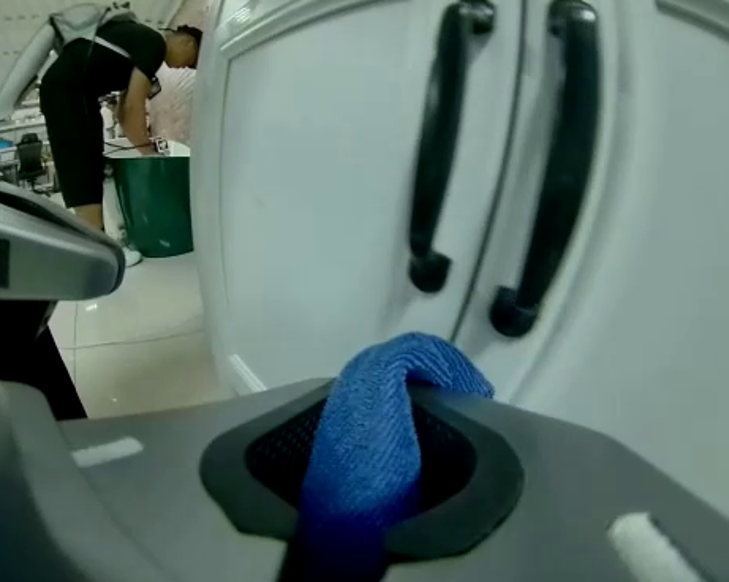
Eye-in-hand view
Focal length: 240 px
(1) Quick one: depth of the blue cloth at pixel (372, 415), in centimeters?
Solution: approximately 6.7 centimeters
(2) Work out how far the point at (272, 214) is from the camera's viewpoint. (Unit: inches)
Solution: approximately 6.4 inches
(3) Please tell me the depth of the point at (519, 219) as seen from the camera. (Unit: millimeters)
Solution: approximately 71 millimeters
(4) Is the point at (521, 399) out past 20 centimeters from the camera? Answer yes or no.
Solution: no
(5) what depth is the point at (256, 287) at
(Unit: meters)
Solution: approximately 0.207 meters
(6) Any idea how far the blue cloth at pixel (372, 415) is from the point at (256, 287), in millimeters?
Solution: approximately 177 millimeters
